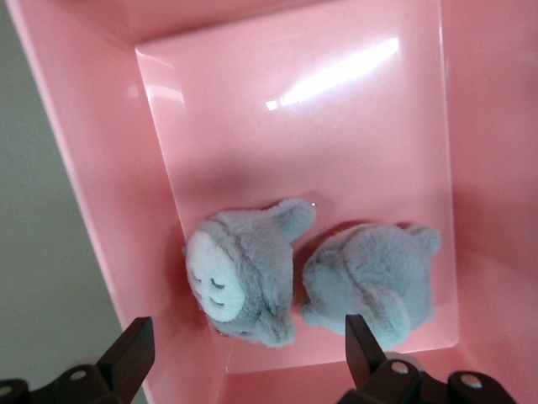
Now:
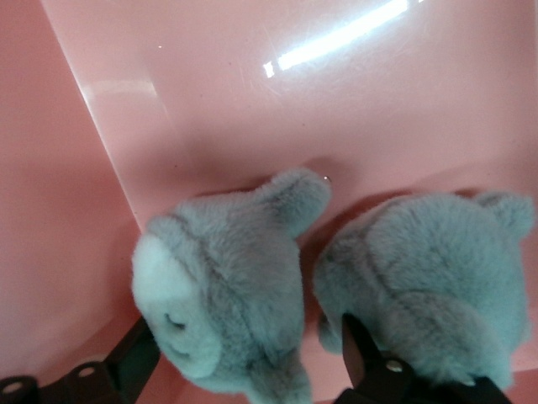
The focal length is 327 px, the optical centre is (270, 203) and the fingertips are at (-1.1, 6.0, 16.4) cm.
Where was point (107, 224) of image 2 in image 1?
[164, 222]
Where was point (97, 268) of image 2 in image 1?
[159, 251]
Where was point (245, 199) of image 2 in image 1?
[262, 214]
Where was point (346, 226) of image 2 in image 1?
[328, 240]
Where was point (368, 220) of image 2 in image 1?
[344, 238]
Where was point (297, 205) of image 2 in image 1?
[294, 221]
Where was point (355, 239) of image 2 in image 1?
[335, 250]
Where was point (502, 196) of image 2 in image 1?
[423, 229]
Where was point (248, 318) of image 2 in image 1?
[261, 283]
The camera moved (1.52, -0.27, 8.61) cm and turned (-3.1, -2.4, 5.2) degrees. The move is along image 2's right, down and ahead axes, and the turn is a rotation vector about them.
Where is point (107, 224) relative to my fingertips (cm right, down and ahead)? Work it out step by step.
Same point in image 1: (164, 222)
Lens distortion: small
Corrected for the turn = (164, 222) rotated by (3.1, 2.4, -5.2) degrees = (180, 213)
Parallax in x = 180 - 107 = 73 px
Pixels from centre = 180 - 270 = -90 px
Depth = (focal length × move right - pixels from centre × move ahead) / parallax = (327 × 1.52 - (-90) × 8.61) / 73 = (497.04 - (-774.9)) / 73 = 1271.94 / 73 = 17.4 cm
Right of the camera = (x - centre x) × depth / focal length = (107 - 270) × 17.4 / 327 = -8.7 cm
Down from the camera = (y - centre y) × depth / focal length = (224 - 203) × 17.4 / 327 = 1.1 cm
Offset = (right, down, depth) - fingertips = (-8.7, 1.1, 17.4) - (-1.1, 6.0, 16.4) = (-7.6, -4.9, 1.0) cm
Between the fingers? no
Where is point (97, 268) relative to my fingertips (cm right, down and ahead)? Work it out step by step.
Same point in image 1: (159, 251)
Lens distortion: small
Corrected for the turn = (159, 251) rotated by (3.1, 2.4, -5.2) degrees = (179, 242)
Parallax in x = 179 - 97 = 82 px
Pixels from centre = 179 - 270 = -91 px
Depth = (focal length × move right - pixels from centre × move ahead) / parallax = (327 × 1.52 - (-91) × 8.61) / 82 = (497.04 - (-783.51)) / 82 = 1280.55 / 82 = 15.6 cm
Right of the camera = (x - centre x) × depth / focal length = (97 - 270) × 15.6 / 327 = -8.3 cm
Down from the camera = (y - centre y) × depth / focal length = (268 - 203) × 15.6 / 327 = 3.1 cm
Offset = (right, down, depth) - fingertips = (-8.3, 3.1, 15.6) - (-1.1, 6.0, 16.4) = (-7.2, -2.9, -0.8) cm
Between the fingers? no
